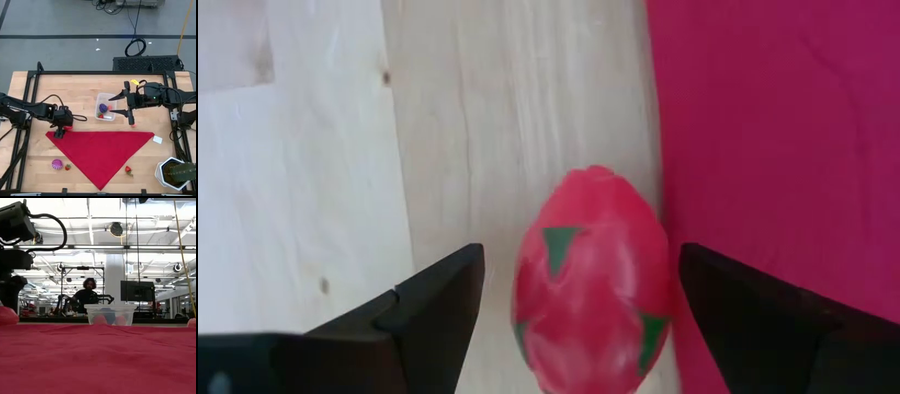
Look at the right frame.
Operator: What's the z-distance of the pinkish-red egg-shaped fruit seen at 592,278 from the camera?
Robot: About 0.089 metres from the camera.
